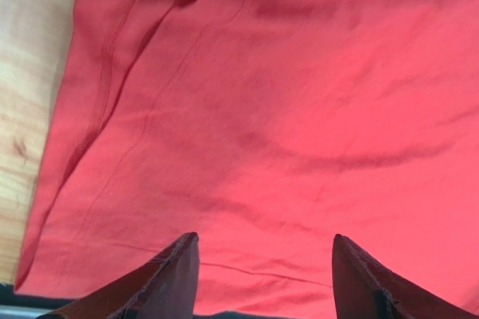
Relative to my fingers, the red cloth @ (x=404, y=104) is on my right.
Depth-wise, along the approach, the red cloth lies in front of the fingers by 138 mm.
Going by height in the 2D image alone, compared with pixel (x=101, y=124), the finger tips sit lower.
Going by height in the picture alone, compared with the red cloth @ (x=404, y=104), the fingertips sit lower.
